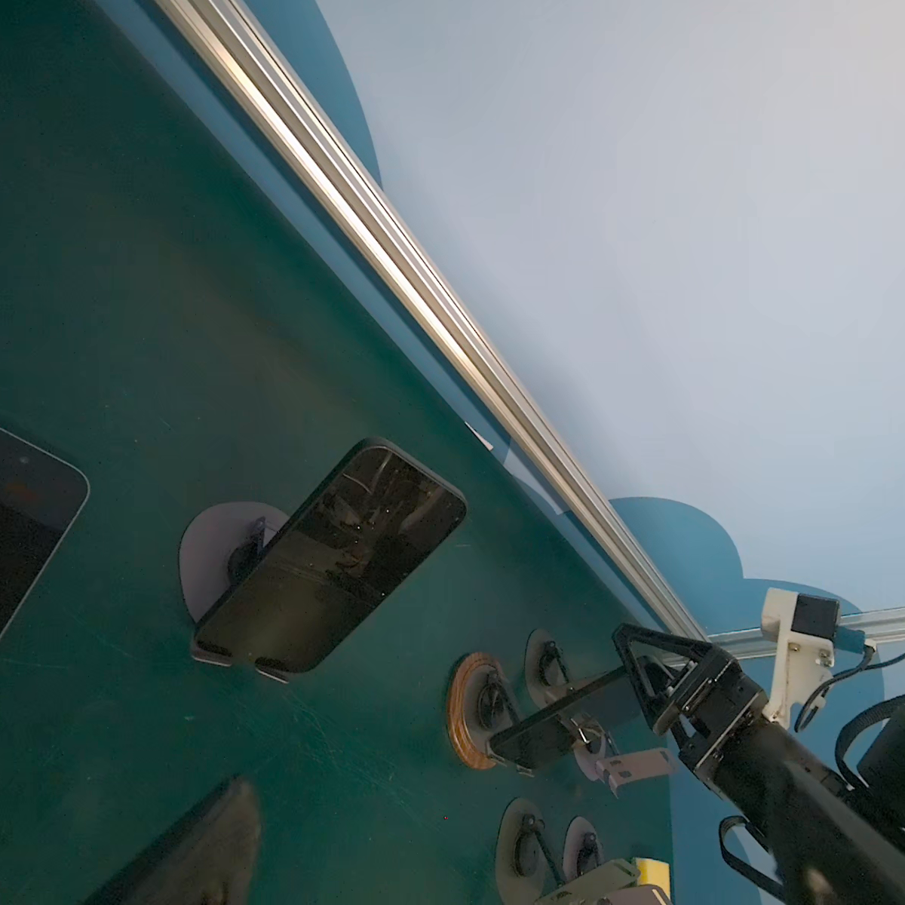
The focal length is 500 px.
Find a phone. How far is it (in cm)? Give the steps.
Pixel: (381, 510)
Edges: (241, 660), (423, 467)
Size in the image = √((423 − 241)² + (660 − 467)²) = 265 px
True size ≈ 14.3 cm
Depth = focal length × true size / size in the image = 500 × 14.3 / 265 = 27.0 cm
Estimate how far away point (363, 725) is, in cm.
35.7
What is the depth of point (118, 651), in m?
0.249
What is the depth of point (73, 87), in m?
0.294
